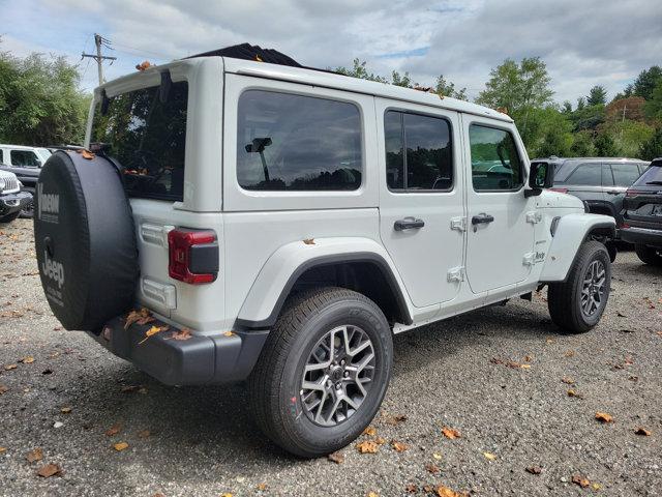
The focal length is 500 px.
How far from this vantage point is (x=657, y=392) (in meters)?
3.69

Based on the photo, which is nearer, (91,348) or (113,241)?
(113,241)

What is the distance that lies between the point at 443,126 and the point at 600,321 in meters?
3.26

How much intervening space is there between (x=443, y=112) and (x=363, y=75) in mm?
21278

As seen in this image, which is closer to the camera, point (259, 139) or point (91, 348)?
point (259, 139)

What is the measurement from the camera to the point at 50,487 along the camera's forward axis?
249 cm

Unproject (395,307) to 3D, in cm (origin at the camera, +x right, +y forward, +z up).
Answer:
(42, 327, -38)

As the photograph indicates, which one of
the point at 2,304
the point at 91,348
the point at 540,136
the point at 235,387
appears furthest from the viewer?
the point at 540,136

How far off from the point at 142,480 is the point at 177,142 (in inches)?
67.7

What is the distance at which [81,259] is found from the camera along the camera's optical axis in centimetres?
251

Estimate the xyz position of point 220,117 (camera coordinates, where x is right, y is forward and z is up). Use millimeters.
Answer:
(-517, 2369, 614)

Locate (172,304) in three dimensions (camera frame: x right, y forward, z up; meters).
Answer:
(-0.78, 2.48, -0.28)

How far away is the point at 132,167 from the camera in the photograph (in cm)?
293

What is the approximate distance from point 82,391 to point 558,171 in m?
9.07

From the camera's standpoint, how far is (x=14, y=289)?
620 cm

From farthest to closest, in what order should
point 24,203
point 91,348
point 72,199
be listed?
point 24,203 > point 91,348 > point 72,199

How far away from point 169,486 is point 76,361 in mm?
1945

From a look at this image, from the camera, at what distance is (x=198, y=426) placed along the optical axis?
122 inches

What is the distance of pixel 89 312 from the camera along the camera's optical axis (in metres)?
2.60

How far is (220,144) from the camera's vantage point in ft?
7.77

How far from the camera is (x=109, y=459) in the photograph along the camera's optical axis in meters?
2.73

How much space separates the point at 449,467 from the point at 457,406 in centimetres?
73

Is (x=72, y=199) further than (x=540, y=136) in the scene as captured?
No
